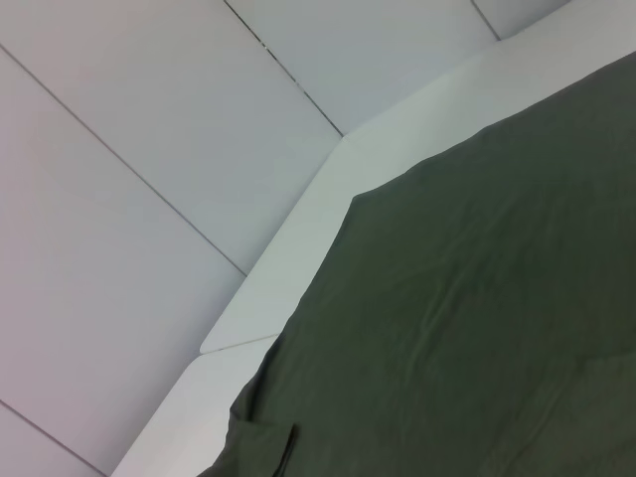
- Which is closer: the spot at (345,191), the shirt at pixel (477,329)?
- The shirt at pixel (477,329).
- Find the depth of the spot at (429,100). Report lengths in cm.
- ~104.7 cm.
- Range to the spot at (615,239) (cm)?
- ~45.0 cm.
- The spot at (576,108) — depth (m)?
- ~0.647 m.
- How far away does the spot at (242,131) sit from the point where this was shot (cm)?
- ~114.9 cm.
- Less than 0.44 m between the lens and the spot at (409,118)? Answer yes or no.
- No.
